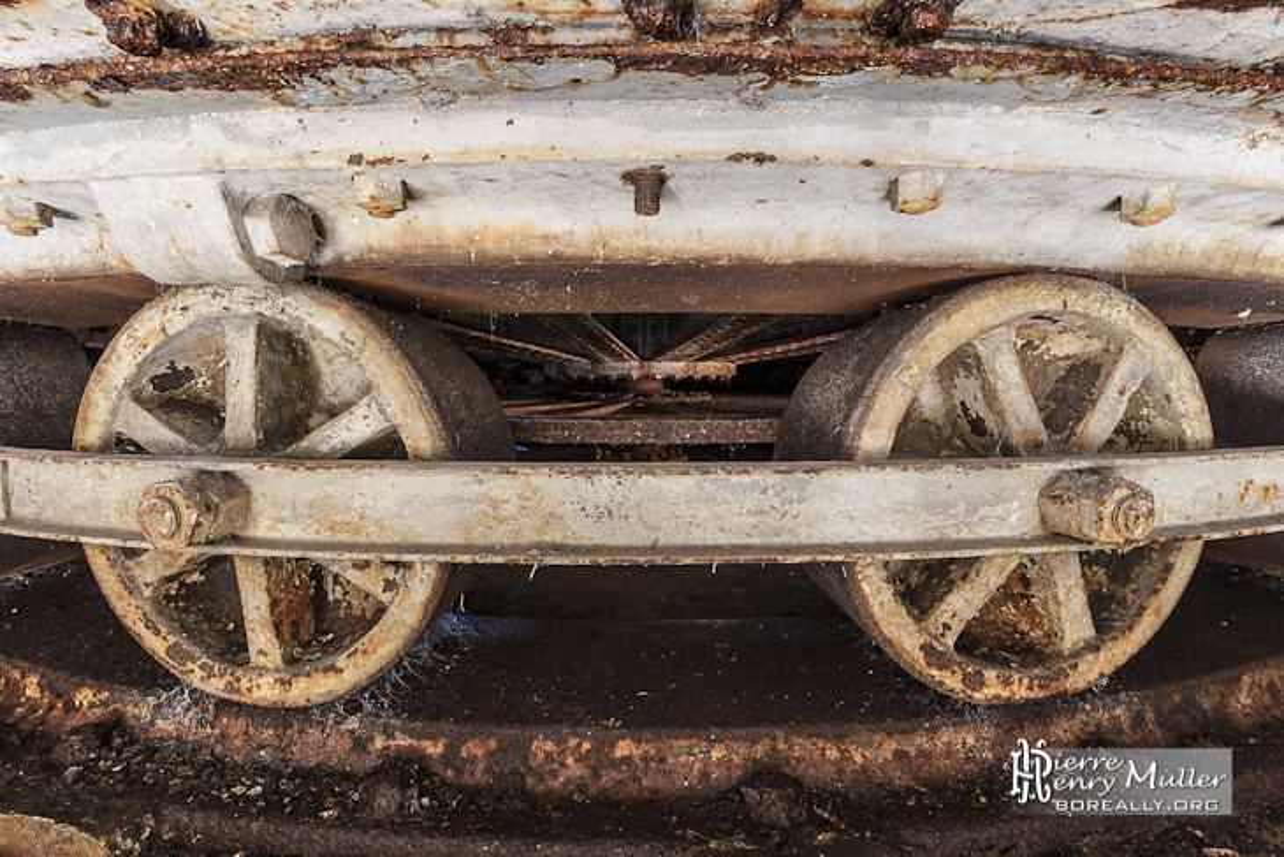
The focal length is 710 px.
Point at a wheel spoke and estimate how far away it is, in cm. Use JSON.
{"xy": [241, 386], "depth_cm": 63.9}
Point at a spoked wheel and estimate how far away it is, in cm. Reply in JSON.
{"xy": [987, 412], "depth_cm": 68.7}
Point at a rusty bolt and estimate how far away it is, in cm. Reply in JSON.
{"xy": [1098, 507], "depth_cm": 54.3}
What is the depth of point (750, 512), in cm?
55.6
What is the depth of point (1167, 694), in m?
0.72
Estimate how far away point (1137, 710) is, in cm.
70.8
